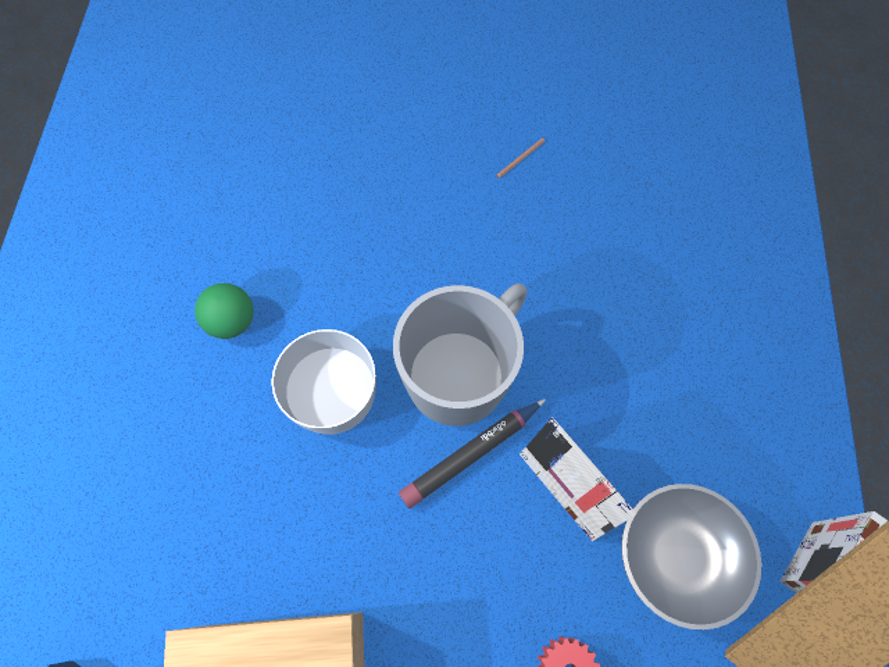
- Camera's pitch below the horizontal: 69 degrees
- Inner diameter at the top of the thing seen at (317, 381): 71 mm
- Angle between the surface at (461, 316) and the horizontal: 85 degrees
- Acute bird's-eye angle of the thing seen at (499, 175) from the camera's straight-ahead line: 46 degrees
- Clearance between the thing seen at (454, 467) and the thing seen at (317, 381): 58 mm
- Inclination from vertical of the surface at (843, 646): 40 degrees
